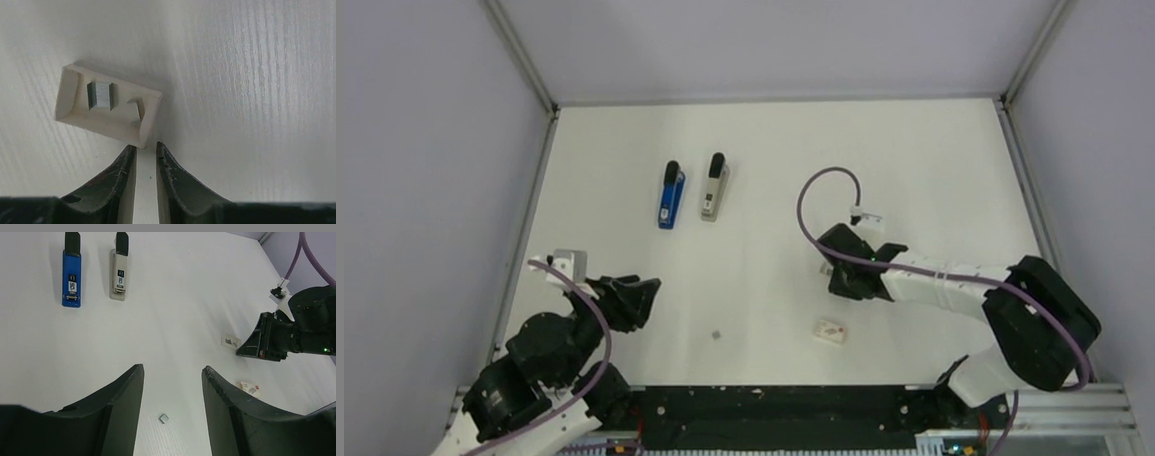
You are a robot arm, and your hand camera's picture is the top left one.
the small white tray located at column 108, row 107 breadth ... 3.2 cm
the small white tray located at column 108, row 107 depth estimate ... 14.3 cm
